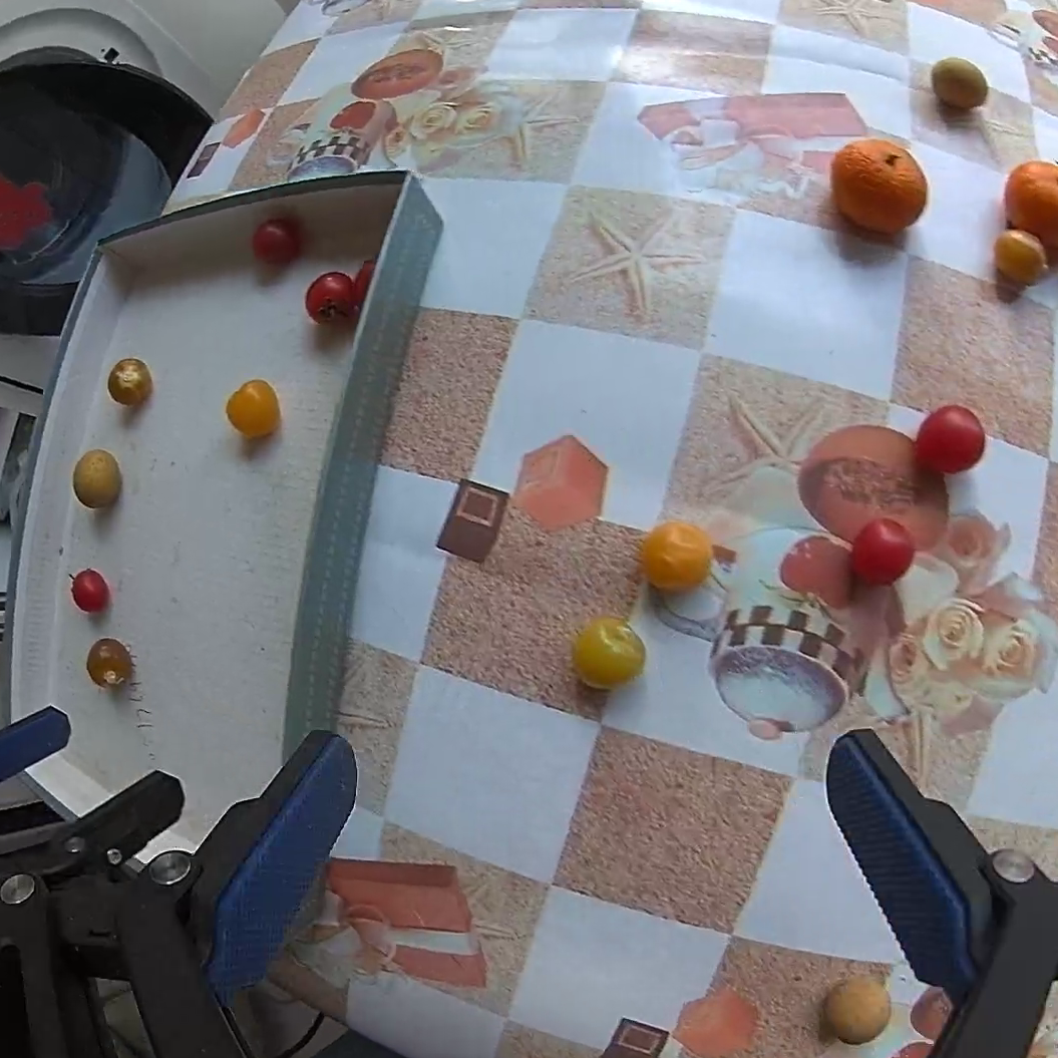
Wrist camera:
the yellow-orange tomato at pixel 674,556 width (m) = 0.02
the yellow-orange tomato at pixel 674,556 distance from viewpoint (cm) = 18
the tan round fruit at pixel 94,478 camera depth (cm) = 21
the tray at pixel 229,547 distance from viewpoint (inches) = 9
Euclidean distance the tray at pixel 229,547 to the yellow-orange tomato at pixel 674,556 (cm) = 18
